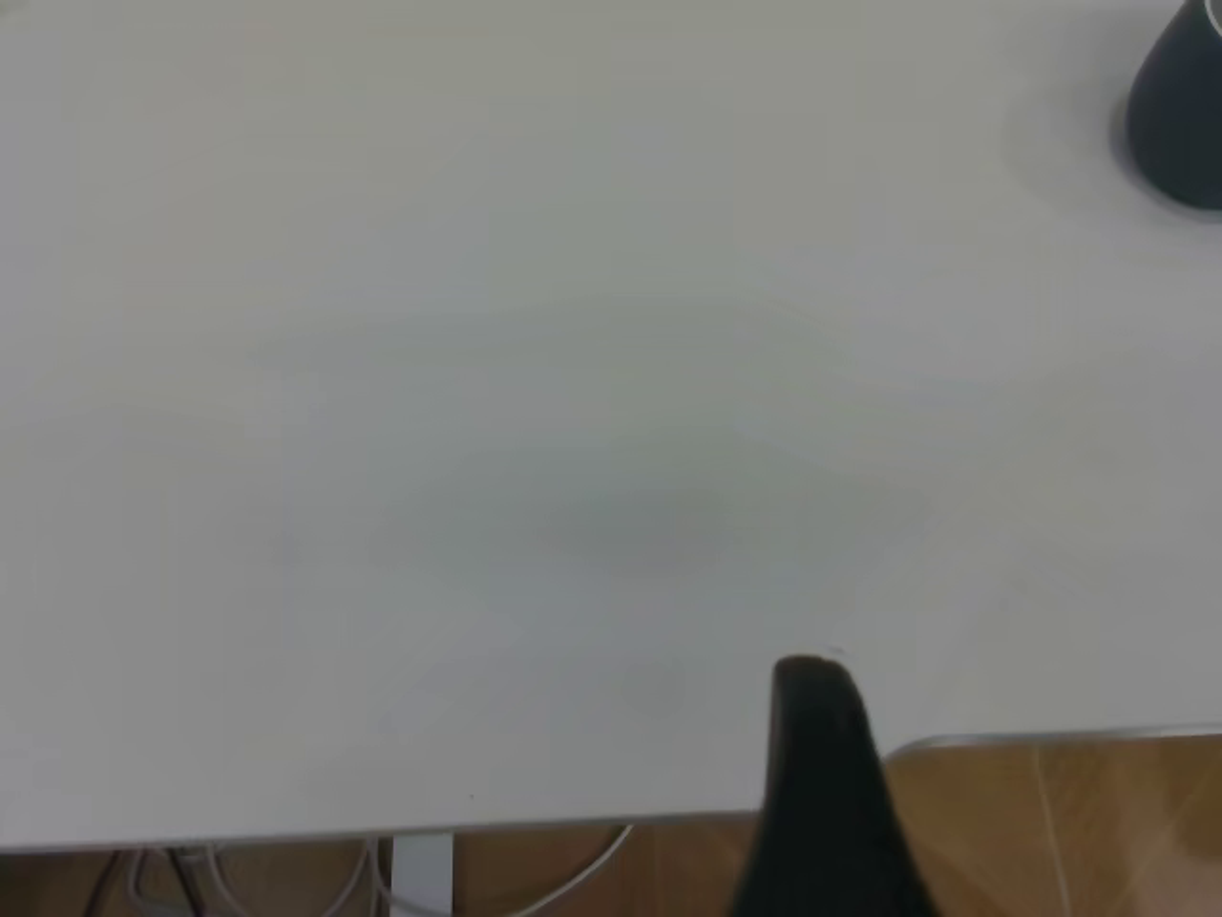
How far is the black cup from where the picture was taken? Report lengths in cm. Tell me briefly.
Around 51.7 cm.
